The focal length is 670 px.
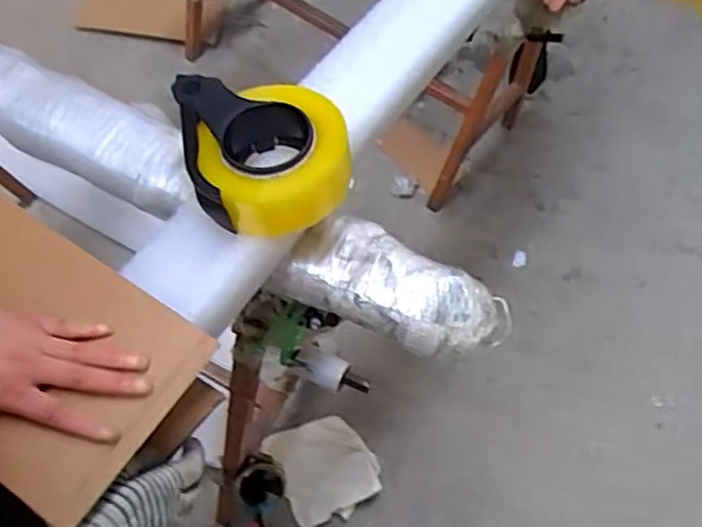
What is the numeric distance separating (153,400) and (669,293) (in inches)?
56.99

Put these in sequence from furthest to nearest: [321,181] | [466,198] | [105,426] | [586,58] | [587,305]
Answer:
[586,58] → [466,198] → [587,305] → [321,181] → [105,426]

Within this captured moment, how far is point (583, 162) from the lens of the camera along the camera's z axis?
6.011 ft

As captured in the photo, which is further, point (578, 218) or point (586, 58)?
point (586, 58)

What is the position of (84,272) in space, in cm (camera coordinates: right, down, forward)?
(-21.2, 0.7, 53.6)

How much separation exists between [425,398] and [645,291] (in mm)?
620

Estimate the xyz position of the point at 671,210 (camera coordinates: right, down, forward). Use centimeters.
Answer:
(83.2, -13.7, 175.1)

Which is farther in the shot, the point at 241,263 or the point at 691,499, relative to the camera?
the point at 691,499

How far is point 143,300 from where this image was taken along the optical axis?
1.752 ft

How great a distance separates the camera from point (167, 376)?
0.509 m

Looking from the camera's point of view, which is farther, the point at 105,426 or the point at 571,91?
the point at 571,91

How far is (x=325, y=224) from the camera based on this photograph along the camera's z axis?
2.127ft

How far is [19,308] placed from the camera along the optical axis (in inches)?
20.11

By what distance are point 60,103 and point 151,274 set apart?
24.1 centimetres

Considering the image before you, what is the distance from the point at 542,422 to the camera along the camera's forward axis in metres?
1.451

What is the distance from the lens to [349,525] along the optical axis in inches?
52.72

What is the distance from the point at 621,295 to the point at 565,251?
0.170 m

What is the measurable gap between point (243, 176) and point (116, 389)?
7.68 inches

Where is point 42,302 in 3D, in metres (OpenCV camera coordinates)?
(-0.237, 0.030, 0.518)

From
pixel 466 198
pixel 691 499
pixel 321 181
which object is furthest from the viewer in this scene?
pixel 466 198

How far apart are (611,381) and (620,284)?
267 millimetres

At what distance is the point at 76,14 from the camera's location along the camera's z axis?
1923 millimetres

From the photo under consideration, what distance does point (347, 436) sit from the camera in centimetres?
140.6
